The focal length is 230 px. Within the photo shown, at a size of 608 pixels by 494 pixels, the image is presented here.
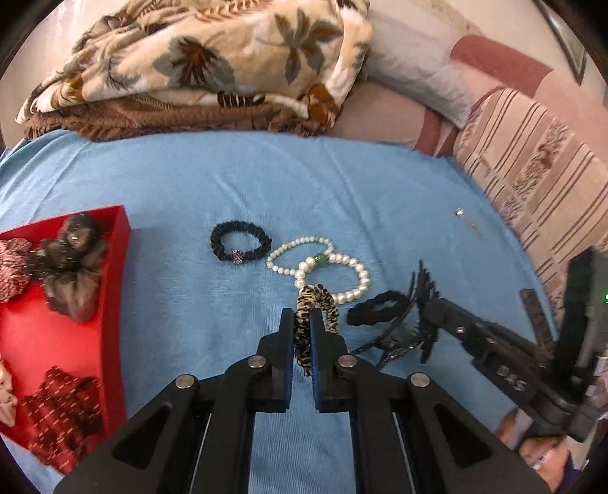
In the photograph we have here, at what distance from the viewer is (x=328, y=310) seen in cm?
13.0

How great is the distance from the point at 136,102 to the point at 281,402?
49.3 centimetres

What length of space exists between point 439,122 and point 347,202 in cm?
49.1

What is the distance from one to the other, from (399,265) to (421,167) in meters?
0.337

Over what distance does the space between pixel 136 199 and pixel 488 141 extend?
2.446 ft

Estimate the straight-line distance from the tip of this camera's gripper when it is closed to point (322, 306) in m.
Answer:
0.013

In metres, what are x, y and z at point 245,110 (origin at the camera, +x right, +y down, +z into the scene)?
(-0.102, -0.262, 0.356)

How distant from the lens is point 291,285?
0.696 ft

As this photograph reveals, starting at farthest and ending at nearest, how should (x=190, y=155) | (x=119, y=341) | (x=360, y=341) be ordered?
(x=190, y=155)
(x=360, y=341)
(x=119, y=341)

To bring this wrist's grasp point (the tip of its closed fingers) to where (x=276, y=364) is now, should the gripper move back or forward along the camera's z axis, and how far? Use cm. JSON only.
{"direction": "back", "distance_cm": 5.2}

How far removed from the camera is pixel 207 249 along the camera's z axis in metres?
0.213

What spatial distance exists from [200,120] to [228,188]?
19.7cm

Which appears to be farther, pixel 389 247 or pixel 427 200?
pixel 427 200

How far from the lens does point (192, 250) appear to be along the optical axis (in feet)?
0.683

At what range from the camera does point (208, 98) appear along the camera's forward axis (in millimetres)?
315

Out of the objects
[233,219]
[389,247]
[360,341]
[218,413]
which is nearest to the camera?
[218,413]

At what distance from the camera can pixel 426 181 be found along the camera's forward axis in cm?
42.1

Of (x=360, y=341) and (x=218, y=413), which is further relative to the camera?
(x=360, y=341)

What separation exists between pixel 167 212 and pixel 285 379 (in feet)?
0.753

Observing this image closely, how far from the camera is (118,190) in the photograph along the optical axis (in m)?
0.227

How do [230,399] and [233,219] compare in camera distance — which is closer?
[230,399]

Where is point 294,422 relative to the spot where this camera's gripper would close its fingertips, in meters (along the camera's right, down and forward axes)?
(-0.006, 0.087, 0.008)

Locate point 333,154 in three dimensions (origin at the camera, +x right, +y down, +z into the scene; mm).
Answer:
(56, -179, 387)

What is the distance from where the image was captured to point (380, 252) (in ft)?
0.868

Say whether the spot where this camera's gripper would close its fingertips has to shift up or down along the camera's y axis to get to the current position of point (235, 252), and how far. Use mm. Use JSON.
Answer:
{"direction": "up", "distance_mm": 37}

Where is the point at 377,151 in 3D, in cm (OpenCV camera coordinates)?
(16.2, -22.3, 44.9)

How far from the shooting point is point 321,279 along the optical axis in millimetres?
224
